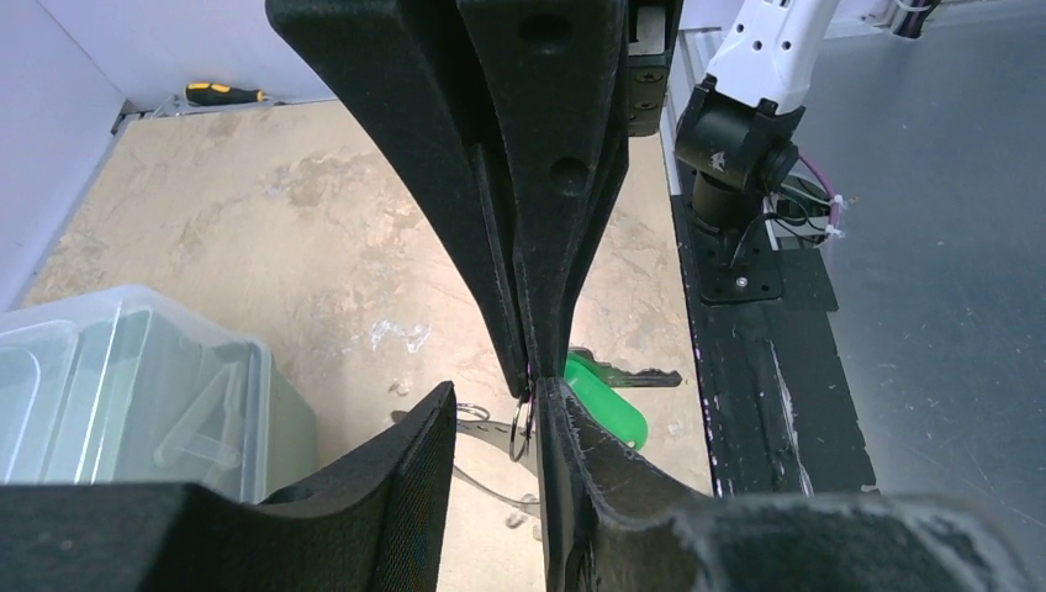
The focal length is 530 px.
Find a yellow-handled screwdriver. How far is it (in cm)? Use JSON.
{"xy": [205, 93], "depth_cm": 73.1}
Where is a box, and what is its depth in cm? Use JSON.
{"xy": [147, 397], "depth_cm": 27.8}
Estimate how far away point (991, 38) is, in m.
0.594
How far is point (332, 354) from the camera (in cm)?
49.4
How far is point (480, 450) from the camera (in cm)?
43.1
